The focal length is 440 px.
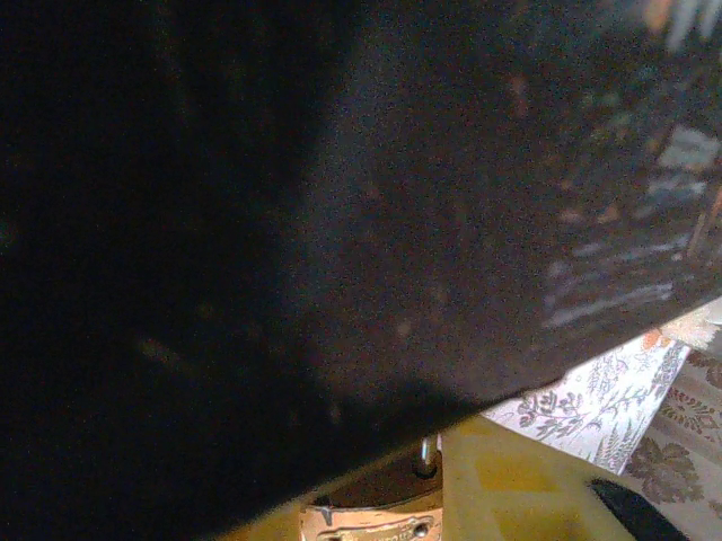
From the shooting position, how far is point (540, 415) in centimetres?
26.3

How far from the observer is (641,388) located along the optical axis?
37.2 centimetres

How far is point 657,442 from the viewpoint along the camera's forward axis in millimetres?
476

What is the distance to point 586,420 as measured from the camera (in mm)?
317

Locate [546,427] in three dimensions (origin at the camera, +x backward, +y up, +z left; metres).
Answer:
(-0.275, -0.099, -0.114)

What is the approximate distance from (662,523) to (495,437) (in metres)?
0.027

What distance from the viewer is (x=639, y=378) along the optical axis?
357mm

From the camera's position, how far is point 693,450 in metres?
0.453

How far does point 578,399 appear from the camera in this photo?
0.956ft

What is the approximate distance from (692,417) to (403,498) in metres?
0.515

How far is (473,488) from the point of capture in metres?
0.062

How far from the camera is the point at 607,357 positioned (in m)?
0.294

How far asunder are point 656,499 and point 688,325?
0.886 ft

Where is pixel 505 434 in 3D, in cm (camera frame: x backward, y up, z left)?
(-7.7, -2.9, -2.5)

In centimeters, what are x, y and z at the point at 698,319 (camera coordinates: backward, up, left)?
(-30.7, -3.4, -23.6)

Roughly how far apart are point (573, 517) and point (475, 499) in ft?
0.042
